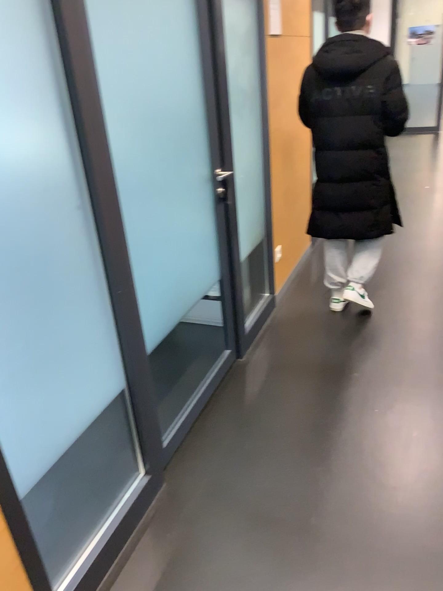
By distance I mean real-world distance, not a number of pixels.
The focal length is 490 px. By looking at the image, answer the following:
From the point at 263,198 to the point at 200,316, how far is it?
822 mm

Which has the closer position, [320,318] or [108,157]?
[108,157]

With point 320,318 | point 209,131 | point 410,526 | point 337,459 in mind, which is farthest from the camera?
point 320,318

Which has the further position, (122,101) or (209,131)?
(209,131)

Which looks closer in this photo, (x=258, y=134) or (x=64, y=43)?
(x=64, y=43)

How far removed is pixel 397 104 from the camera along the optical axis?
2.47 m

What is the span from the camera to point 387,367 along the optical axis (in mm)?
2490

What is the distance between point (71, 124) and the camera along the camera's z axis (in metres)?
1.30

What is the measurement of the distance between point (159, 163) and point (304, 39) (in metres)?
1.95

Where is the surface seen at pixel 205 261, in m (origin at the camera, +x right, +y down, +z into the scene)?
(-0.07, -0.13, 2.21)

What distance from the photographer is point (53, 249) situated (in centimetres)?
126

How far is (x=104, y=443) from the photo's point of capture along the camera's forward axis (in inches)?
83.9

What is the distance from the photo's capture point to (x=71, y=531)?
171cm

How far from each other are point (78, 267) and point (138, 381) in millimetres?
482

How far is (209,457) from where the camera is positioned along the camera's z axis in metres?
2.02

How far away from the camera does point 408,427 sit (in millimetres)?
2078

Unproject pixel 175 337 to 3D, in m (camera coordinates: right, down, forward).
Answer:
(-0.27, 0.28, 2.90)

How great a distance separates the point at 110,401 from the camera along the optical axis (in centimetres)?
225

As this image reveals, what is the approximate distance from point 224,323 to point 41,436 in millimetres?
1408

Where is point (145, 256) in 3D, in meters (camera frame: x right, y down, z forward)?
(-0.26, -0.11, 1.72)

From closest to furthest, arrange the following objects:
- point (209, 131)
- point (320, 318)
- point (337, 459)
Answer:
point (337, 459) < point (209, 131) < point (320, 318)

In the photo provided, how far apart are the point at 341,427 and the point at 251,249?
44.7 inches

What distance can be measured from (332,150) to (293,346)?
3.59 feet
